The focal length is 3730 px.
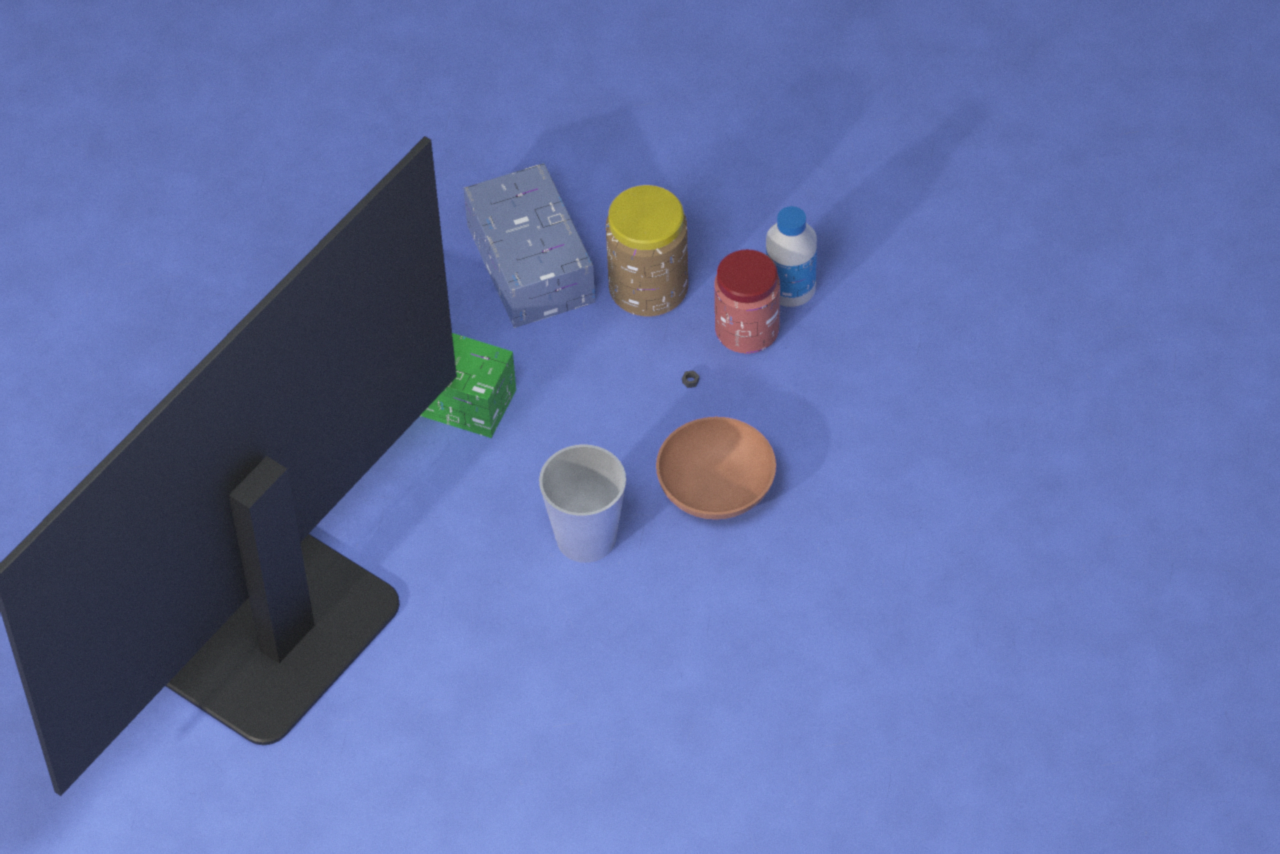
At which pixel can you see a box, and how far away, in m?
(529,245), 3.896 m

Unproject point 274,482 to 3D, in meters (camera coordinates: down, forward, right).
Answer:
(0.052, 3.465, -0.340)

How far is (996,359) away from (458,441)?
56.6cm

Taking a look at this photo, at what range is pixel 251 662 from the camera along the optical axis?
3669mm

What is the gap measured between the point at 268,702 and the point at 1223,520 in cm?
97.3

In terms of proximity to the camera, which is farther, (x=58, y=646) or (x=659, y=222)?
(x=659, y=222)

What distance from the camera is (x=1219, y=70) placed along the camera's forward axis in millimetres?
4100

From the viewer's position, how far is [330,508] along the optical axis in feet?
11.99

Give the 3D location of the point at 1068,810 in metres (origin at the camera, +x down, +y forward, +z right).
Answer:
(0.366, 3.560, 0.409)

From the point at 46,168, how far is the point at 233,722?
0.76 metres

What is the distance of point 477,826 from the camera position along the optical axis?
356.6 cm

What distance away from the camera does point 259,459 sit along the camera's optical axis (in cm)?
347.7

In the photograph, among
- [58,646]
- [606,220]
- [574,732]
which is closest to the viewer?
[58,646]

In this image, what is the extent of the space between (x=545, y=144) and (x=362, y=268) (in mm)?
640

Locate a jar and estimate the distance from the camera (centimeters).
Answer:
(647, 250), 383.0 centimeters

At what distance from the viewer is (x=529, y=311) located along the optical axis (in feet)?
12.80

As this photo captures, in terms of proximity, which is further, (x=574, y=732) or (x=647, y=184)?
(x=647, y=184)

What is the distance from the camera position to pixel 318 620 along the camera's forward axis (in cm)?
369.6

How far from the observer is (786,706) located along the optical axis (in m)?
3.64
